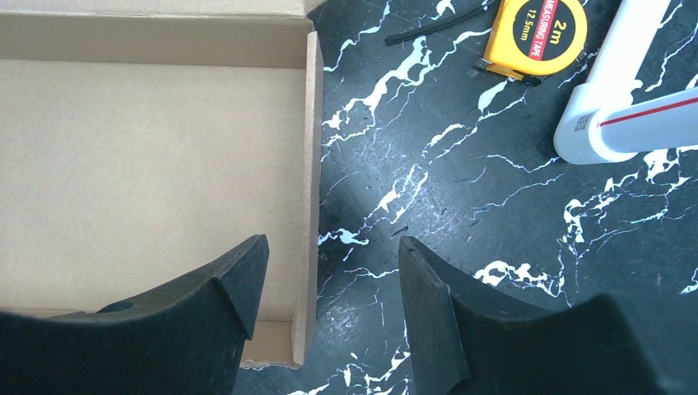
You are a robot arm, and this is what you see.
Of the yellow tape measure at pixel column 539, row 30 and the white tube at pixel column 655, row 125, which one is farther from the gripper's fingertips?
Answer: the yellow tape measure
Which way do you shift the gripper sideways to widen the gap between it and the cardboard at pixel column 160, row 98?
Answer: right
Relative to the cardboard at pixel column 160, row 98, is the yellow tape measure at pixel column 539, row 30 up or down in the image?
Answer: up
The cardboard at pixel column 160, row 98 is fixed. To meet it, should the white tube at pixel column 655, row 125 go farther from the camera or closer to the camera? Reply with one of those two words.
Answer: farther
